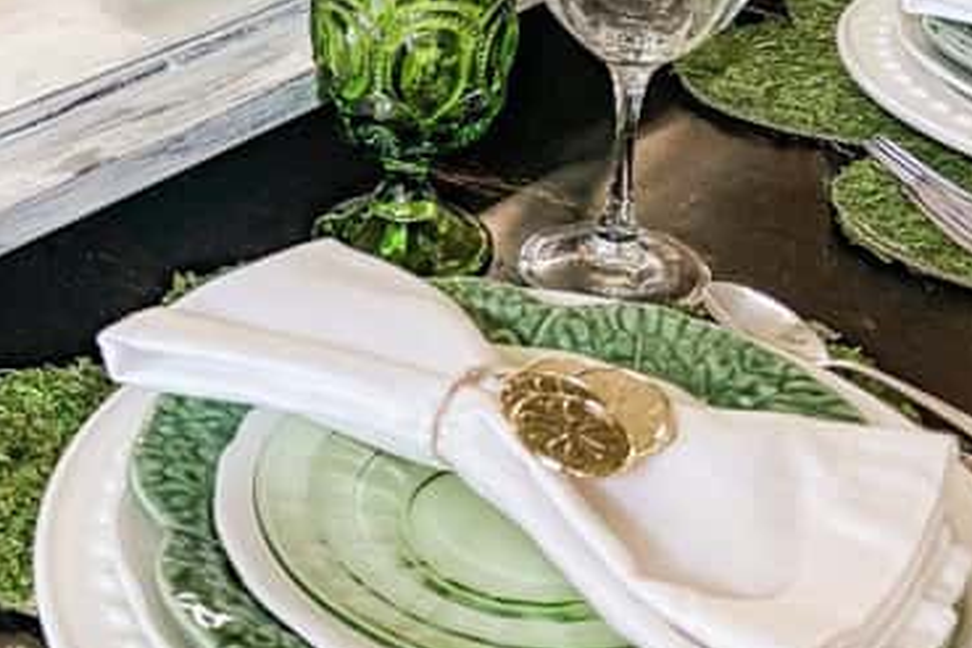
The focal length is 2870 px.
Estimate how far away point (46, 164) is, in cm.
105.9
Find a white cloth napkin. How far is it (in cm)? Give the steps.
Position in the image: (649, 543)
Edges: (135, 314), (949, 630)
Size in the image = sqrt((949 - 135)^2 + (630 - 314)^2) = 873 px
True size ≈ 23.2 cm
Depth = focal length * true size / size in the image = 2870 * 23.2 / 873 = 76.3 cm
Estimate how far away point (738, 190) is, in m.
1.09
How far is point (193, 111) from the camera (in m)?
1.11
